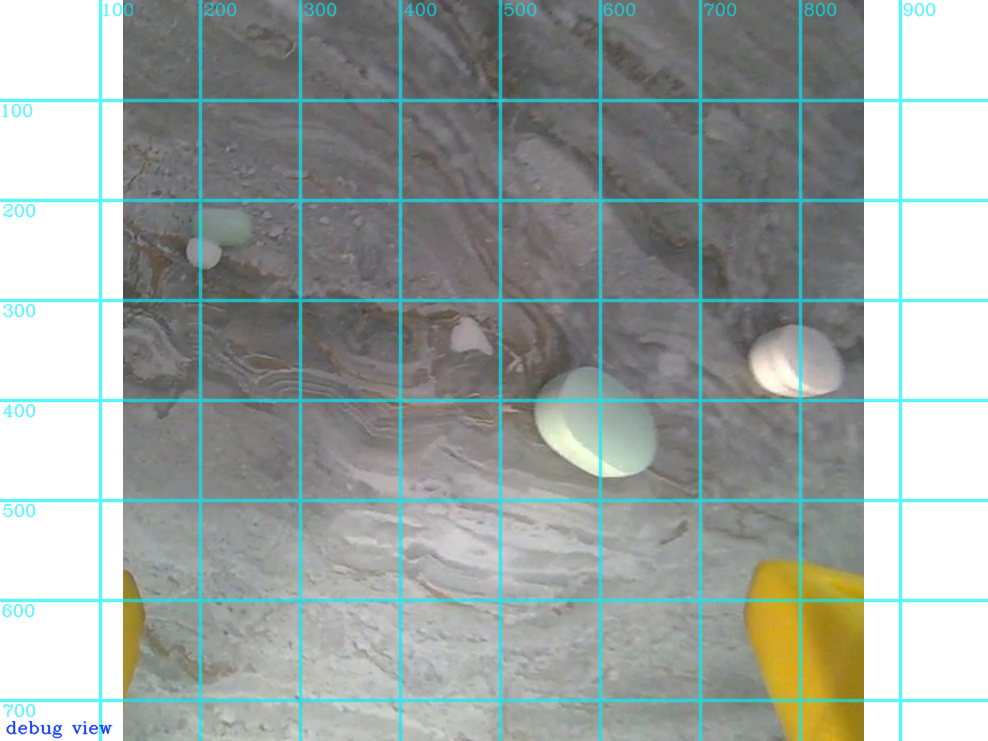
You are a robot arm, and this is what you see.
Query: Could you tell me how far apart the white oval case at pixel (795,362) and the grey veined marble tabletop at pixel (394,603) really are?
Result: It's about 274mm.
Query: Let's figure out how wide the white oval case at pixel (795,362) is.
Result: Somewhere near 59mm.
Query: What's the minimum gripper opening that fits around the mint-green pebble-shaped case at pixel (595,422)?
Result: I'd put it at 61mm.
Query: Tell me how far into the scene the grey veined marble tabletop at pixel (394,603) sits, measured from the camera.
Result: Depth: 232mm.
